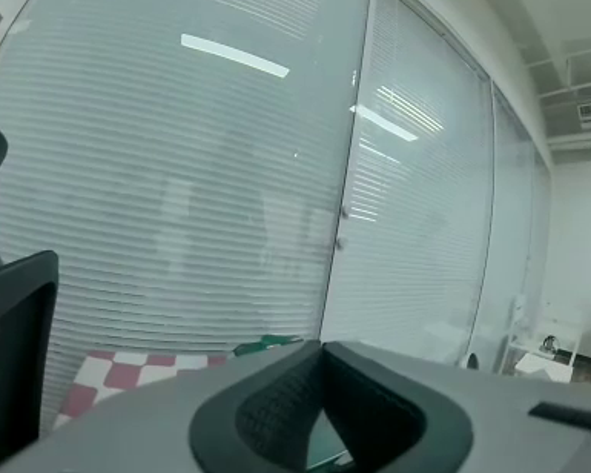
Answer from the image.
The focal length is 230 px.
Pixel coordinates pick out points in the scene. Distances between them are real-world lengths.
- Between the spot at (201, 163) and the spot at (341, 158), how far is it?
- 393 mm
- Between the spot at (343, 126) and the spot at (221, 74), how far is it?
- 375 mm
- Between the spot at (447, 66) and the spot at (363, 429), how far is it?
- 1469 mm
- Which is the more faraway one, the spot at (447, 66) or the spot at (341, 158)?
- The spot at (447, 66)
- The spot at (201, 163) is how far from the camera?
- 520 mm
